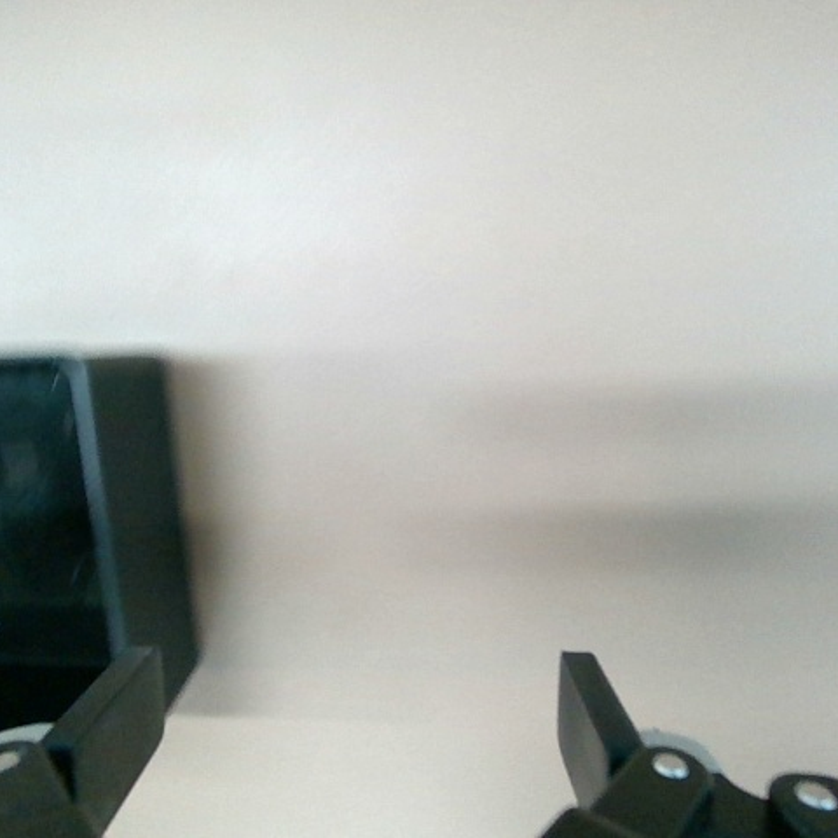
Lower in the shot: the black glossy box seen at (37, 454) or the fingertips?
The fingertips.
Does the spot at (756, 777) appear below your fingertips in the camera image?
Yes.
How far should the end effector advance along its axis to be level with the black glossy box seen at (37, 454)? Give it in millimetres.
280 millimetres.
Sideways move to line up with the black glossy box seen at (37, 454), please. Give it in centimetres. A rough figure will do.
Left 23 centimetres.
